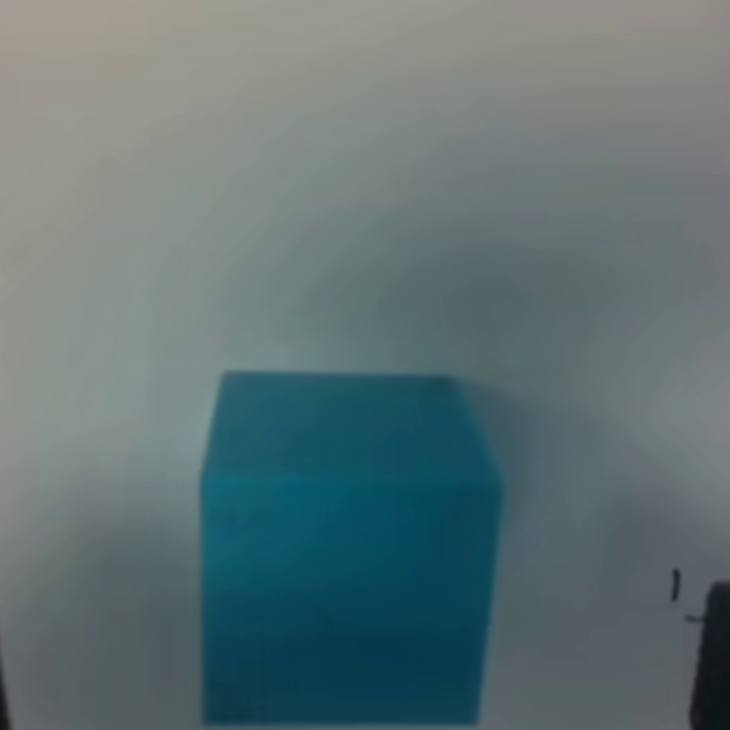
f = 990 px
Test: the blue block width greater than 3 inches? no
What is the longest measurement of the blue block? A rough figure will do. 2 inches
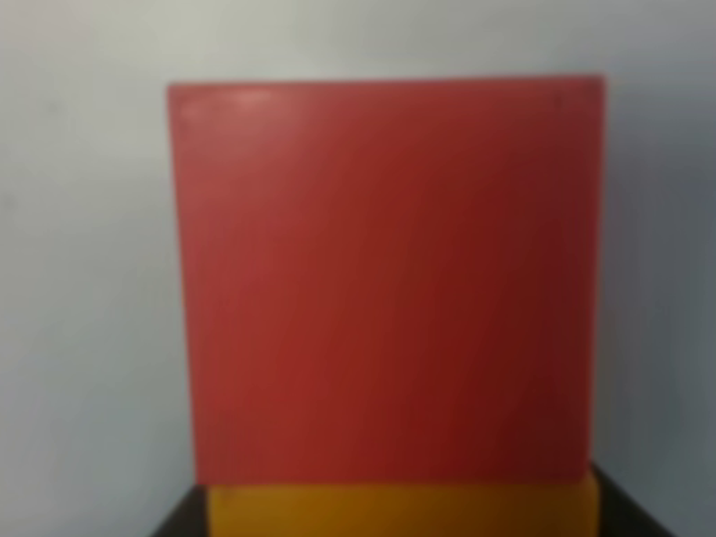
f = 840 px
Test: the red block width greater than 2.9 inches? no
